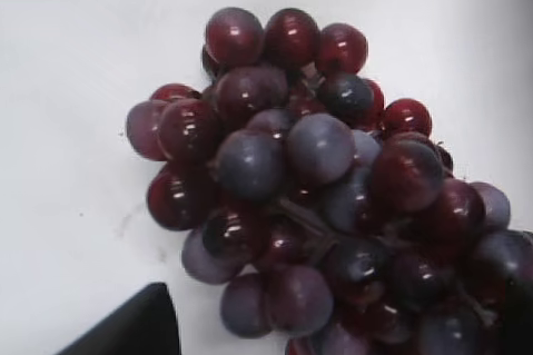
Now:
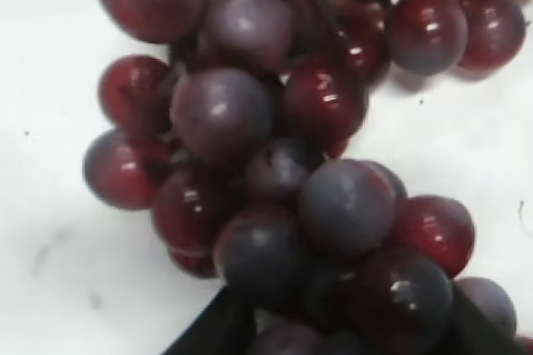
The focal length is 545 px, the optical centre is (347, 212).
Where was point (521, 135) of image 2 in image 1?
[464, 126]
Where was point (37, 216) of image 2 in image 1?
[115, 191]
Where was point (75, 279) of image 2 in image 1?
[141, 238]
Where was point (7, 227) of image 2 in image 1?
[92, 200]
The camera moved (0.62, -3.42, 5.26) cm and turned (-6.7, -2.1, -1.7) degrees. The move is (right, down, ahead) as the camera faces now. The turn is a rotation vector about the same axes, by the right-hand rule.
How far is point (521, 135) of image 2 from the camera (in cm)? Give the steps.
Same point in image 1: (464, 126)
Lens distortion: small
Corrected for the turn = (464, 126) rotated by (6.7, 2.1, 1.7) degrees = (492, 62)
Disparity in y = 62 - 135 = -73 px
Pixels from centre = 62 - 212 = -150 px
Depth = (focal length · move down - pixels from centre · move ahead) / disparity = (545 · (-3.42) - (-150) · 5.26) / (-73) = (-1863.9 - (-789)) / (-73) = -1074.9 / (-73) = 14.7 cm
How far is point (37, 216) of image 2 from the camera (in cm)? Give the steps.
Same point in image 1: (115, 191)
Lens distortion: small
Corrected for the turn = (115, 191) rotated by (6.7, 2.1, 1.7) degrees = (137, 121)
Disparity in x = 137 - 37 = 100 px
Pixels from centre = 137 - 347 = -210 px
Depth = (focal length · move right - pixels from centre · move ahead) / disparity = (545 · 0.62 - (-210) · 5.26) / 100 = (337.9 - (-1104.6)) / 100 = 1442.5 / 100 = 14.4 cm
